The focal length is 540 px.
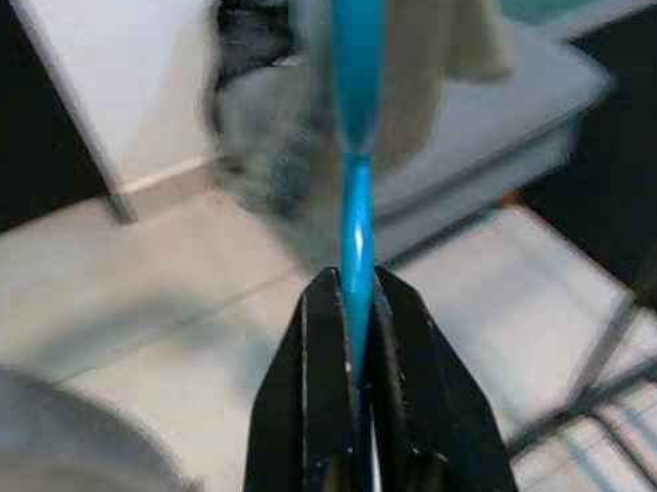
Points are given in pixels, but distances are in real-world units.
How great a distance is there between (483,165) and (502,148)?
0.146ft

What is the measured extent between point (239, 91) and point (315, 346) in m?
0.94

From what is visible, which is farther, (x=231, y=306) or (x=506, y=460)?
(x=231, y=306)

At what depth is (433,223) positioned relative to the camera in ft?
3.07

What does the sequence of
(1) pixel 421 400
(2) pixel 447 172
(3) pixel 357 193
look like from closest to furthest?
(1) pixel 421 400, (3) pixel 357 193, (2) pixel 447 172

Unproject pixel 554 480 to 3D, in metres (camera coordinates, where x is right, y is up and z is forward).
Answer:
(0.329, -0.340, 0.810)

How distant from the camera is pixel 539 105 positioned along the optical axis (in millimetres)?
856

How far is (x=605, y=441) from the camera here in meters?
0.83

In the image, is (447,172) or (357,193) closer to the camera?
(357,193)

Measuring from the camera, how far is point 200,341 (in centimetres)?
101.4

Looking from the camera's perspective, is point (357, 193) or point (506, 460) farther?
point (357, 193)

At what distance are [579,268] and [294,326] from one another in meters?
1.04

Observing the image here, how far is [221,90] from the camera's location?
98.9 centimetres

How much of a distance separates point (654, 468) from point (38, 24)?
47.70 inches

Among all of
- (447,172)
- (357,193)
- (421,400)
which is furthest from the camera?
(447,172)

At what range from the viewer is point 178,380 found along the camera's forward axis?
0.96 meters

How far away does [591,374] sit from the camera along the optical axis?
2.058 ft

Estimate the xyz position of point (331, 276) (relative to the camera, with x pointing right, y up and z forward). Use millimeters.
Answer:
(1, -5, 95)

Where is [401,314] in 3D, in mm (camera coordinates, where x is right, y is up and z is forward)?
(12, -10, 86)

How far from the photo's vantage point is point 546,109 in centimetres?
86.1

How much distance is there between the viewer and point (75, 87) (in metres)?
0.99

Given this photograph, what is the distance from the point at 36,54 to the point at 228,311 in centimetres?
60.1
